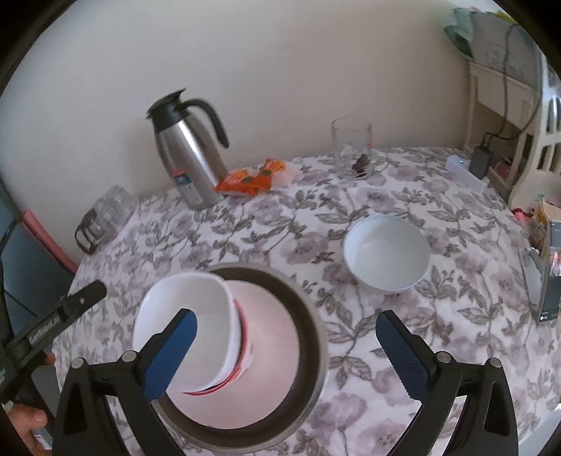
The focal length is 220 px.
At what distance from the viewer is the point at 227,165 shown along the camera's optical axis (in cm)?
57.2

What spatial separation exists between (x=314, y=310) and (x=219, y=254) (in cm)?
22.6

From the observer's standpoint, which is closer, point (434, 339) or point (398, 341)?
point (398, 341)

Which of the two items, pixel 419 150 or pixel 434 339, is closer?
pixel 434 339

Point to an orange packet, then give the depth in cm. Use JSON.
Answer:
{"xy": [249, 178], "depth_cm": 44.6}

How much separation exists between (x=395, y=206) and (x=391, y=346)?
32.9 centimetres

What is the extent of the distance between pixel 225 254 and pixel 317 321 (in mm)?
225

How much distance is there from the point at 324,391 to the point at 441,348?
0.516ft

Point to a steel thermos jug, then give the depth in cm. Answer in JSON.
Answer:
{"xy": [189, 154], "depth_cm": 38.3}

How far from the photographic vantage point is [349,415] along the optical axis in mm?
182

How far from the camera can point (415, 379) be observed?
0.060 m

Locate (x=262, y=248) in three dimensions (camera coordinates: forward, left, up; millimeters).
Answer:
(364, 38, -3)

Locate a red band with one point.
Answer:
[245,329]

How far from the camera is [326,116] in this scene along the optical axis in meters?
0.463

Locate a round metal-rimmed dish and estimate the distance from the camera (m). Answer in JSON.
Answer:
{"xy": [309, 316], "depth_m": 0.215}

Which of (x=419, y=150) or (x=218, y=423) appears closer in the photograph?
(x=218, y=423)

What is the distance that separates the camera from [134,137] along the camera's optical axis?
0.477 metres

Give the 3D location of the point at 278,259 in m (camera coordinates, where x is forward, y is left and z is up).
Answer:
(0.342, 0.010, -0.020)

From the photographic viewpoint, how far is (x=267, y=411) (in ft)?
0.530

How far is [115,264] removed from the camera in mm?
453

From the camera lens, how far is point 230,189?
449mm

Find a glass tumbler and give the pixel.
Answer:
(352,147)
